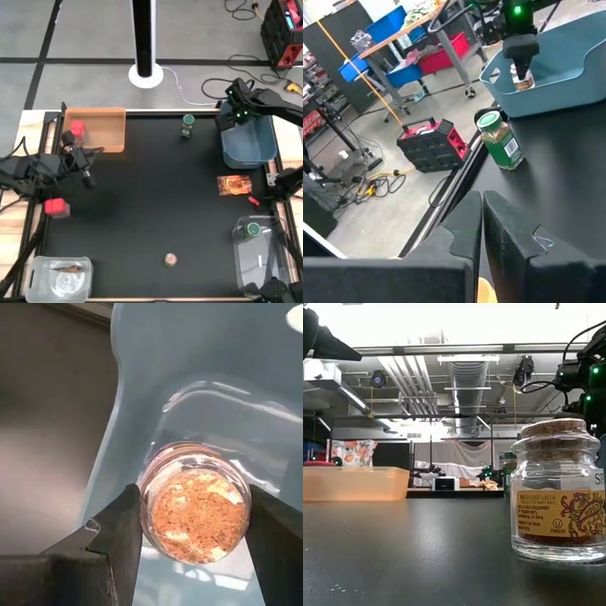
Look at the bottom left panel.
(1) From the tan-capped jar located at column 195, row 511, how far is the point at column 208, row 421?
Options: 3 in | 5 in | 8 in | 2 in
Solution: 5 in
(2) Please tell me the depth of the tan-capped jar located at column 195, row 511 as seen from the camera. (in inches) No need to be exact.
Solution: 4 in
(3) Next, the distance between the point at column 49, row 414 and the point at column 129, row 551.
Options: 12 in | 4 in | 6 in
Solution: 6 in
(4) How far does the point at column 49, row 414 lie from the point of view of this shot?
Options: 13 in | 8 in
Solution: 8 in
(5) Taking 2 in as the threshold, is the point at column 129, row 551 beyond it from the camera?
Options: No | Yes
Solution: Yes
